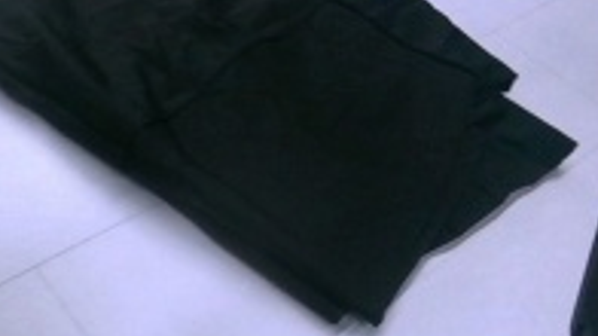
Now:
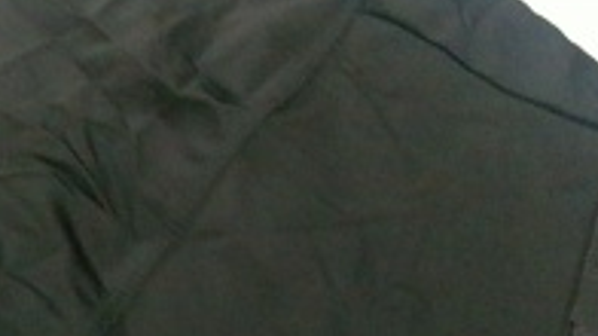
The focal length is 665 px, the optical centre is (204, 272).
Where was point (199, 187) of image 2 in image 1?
[218, 71]
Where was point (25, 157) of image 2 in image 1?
[123, 46]
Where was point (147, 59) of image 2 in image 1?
[195, 10]
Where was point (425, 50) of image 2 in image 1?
[362, 21]
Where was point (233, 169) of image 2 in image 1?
[238, 65]
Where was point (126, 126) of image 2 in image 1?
[180, 39]
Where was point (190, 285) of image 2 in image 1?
[207, 112]
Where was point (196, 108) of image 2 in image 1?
[221, 35]
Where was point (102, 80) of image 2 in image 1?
[168, 18]
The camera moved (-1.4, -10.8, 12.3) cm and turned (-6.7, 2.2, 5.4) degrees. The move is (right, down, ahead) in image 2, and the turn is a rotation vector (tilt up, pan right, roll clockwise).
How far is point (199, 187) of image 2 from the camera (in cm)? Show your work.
Same point in image 1: (218, 71)
Lens distortion: small
Corrected for the turn = (218, 71) rotated by (6.7, -2.2, -5.4) degrees = (169, -17)
Disparity in y = -17 − 187 = -204 px
Pixels from centre = -17 − 272 = -289 px
Depth = (focal length × move down − pixels from centre × move ahead) / disparity = (665 × (-10.8) − (-289) × 12.3) / (-204) = (-7182 − (-3554.7)) / (-204) = -3627.3 / (-204) = 17.8 cm
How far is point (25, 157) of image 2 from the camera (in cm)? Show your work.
Same point in image 1: (123, 46)
Lens distortion: small
Corrected for the turn = (123, 46) rotated by (6.7, -2.2, -5.4) degrees = (67, -36)
Disparity in y = -36 − 157 = -193 px
Pixels from centre = -36 − 272 = -308 px
Depth = (focal length × move down − pixels from centre × move ahead) / disparity = (665 × (-10.8) − (-308) × 12.3) / (-193) = (-7182 − (-3788.4)) / (-193) = -3393.6 / (-193) = 17.6 cm
